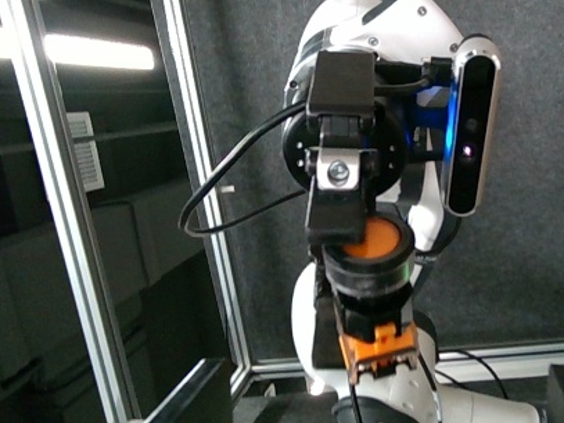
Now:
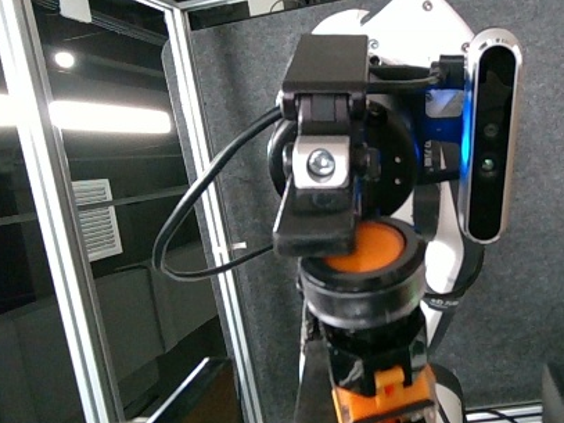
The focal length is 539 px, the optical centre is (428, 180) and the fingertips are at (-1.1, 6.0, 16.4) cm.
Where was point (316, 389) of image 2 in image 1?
[327, 334]
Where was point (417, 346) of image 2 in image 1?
[406, 307]
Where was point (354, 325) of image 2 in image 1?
[361, 294]
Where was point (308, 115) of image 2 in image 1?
[328, 131]
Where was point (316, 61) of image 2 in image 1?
[333, 83]
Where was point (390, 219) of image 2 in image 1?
[387, 210]
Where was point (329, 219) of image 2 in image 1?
[345, 217]
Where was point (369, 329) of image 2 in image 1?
[372, 297]
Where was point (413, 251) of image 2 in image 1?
[407, 242]
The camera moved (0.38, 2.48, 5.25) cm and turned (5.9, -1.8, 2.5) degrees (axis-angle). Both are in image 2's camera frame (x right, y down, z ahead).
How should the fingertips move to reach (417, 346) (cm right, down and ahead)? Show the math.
In image 1: (406, 307)
Lens distortion: small
With the camera's turn undone = (406, 307) rotated by (-5.9, 1.8, -2.5) degrees = (430, 368)
Shift in y = 368 - 346 = 22 px
Pixels from centre = 368 - 180 = 188 px
Depth = (focal length · move down - pixels from centre · move ahead) / shift = (539 · 2.48 - 188 · 5.25) / 22 = (1336.72 - 987) / 22 = 349.72 / 22 = 15.9 cm
Right of the camera = (x - centre x) · depth / focal length = (417 - 428) · 15.9 / 539 = -0.3 cm
Down from the camera = (y - centre y) · depth / focal length = (346 - 180) · 15.9 / 539 = 4.9 cm
Offset = (right, down, depth) - fingertips = (-0.3, 4.9, 15.9) - (-1.1, 6.0, 16.4) = (0.8, -1.1, -0.5) cm
Is that point where the fingertips would close? maybe
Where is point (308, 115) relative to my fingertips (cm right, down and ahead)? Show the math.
In image 1: (328, 131)
Lens distortion: small
With the camera's turn undone = (328, 131) rotated by (-5.9, 1.8, -2.5) degrees = (345, 191)
Shift in y = 191 - 115 = 76 px
Pixels from centre = 191 - 180 = 11 px
Depth = (focal length · move down - pixels from centre · move ahead) / shift = (539 · 2.48 - 11 · 5.25) / 76 = (1336.72 - 57.75) / 76 = 1278.97 / 76 = 16.8 cm
Right of the camera = (x - centre x) · depth / focal length = (308 - 428) · 16.8 / 539 = -3.7 cm
Down from the camera = (y - centre y) · depth / focal length = (115 - 180) · 16.8 / 539 = -2.0 cm
Offset = (right, down, depth) - fingertips = (-3.7, -2.0, 16.8) - (-1.1, 6.0, 16.4) = (-2.6, -8.0, 0.4) cm
Is that point where the fingertips would close? no
